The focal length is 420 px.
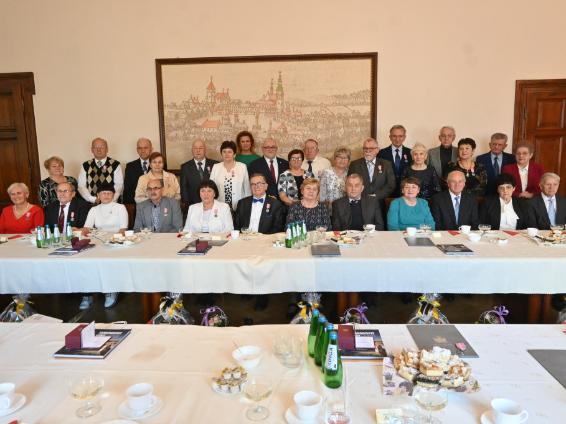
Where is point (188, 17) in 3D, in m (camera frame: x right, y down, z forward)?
(-1.31, -2.73, 5.86)

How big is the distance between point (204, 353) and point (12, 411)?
65cm

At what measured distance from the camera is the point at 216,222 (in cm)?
417

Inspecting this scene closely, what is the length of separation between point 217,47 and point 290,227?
3690mm

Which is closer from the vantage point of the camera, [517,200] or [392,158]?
[517,200]

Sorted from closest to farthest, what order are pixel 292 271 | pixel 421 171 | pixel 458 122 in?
pixel 292 271 → pixel 421 171 → pixel 458 122

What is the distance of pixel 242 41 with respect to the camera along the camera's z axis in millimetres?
5849

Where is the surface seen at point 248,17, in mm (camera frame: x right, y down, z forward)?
(-472, -2696, 5785)

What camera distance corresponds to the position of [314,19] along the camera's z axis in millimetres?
5698

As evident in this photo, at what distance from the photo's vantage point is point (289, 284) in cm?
298

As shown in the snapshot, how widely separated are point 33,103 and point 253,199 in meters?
4.15

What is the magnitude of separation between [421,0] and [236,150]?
3172 mm

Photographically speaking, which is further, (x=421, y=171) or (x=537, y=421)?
(x=421, y=171)

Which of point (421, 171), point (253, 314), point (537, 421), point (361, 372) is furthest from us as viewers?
point (421, 171)

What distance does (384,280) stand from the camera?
9.62 ft

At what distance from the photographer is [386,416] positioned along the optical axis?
1274mm

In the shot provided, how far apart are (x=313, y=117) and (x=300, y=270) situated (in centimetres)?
345

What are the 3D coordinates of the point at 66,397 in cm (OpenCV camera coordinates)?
(-73, 63, 143)

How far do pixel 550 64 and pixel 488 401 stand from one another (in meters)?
5.74

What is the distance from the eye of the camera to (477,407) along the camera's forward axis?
1.33 meters

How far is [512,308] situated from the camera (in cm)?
357

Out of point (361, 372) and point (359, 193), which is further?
point (359, 193)

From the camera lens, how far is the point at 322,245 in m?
3.29
